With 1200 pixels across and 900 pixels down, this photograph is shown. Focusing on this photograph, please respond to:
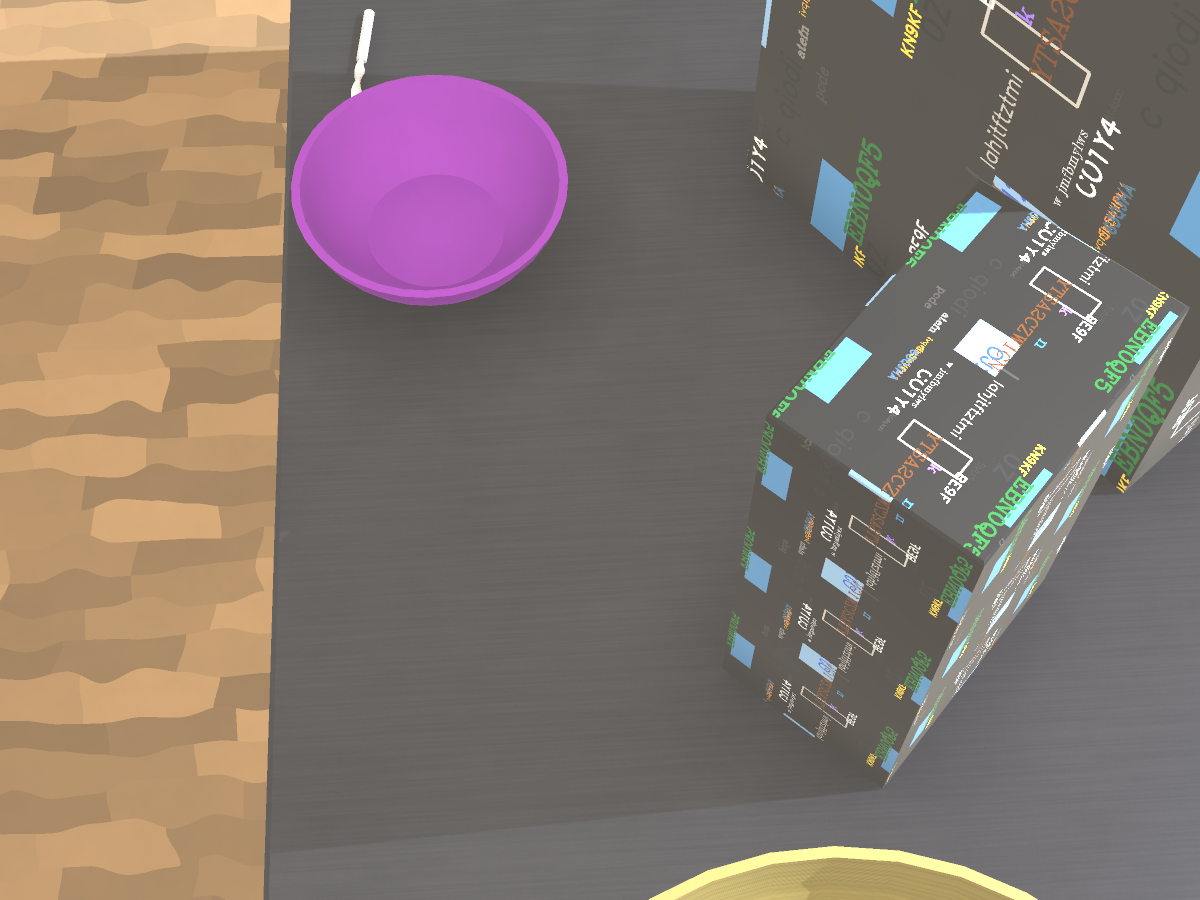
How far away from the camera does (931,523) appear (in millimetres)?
413

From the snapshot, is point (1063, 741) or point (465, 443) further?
point (465, 443)

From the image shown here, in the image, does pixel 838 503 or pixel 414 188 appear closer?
pixel 838 503

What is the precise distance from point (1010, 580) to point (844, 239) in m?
0.193

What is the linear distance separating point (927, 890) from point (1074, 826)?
0.302 ft

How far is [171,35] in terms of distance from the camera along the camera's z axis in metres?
1.669

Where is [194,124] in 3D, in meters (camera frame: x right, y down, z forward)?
(-0.368, -0.295, 1.619)

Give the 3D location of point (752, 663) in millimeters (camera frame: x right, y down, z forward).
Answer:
(47, 66, 549)

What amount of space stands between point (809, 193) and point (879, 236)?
3.4 centimetres

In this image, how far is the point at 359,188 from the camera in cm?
65.0

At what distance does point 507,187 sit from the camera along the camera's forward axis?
0.652m

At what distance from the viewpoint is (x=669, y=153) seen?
26.37 inches

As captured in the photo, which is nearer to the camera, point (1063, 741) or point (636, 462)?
point (1063, 741)

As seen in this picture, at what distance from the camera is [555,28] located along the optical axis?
699 mm

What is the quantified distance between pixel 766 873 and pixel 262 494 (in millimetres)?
1022

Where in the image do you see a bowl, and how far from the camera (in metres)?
(429,189), 0.656 metres

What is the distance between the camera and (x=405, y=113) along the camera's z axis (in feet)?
2.136

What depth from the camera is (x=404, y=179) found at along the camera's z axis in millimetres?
658
